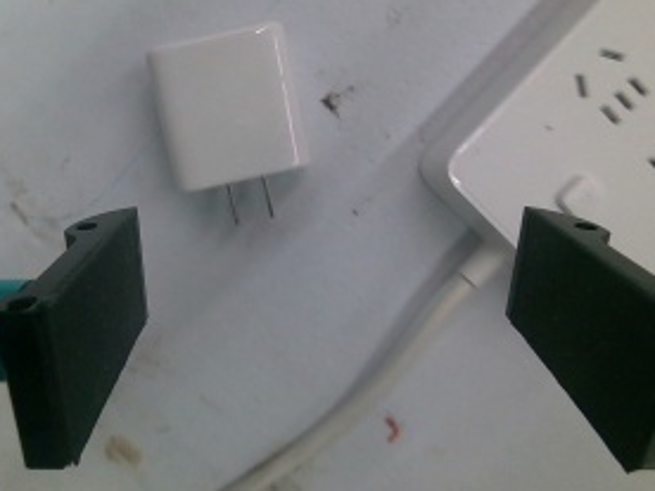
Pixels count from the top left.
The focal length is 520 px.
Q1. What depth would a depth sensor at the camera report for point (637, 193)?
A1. I'd say 18.5 centimetres.

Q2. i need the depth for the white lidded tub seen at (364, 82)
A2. I can't answer that: there isn't a white lidded tub in the photo.

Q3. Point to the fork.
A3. I'd need a view that shows the fork, and this one doesn't.

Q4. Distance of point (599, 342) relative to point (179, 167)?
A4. I'd say 12.7 centimetres.

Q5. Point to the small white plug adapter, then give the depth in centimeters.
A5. (226, 103), 16.2 centimetres

